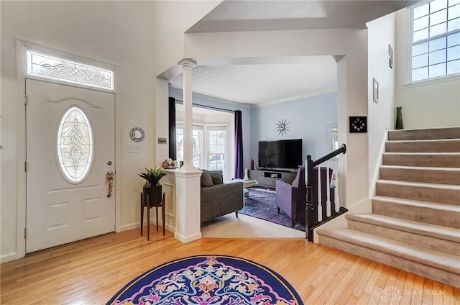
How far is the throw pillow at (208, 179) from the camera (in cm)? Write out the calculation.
Endpoints: (206, 169), (206, 187)
Physical size ≈ 27.1 cm
Size in the image = 187 - 169 = 18 px
Focal length ≈ 200 px
Depth = focal length × physical size / size in the image = 200 × 27.1 / 18 = 301.1 cm
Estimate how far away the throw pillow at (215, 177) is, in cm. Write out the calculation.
Endpoints: (216, 170), (216, 184)
Physical size ≈ 24.1 cm
Size in the image = 184 - 170 = 14 px
Depth = focal length × physical size / size in the image = 200 × 24.1 / 14 = 344.3 cm
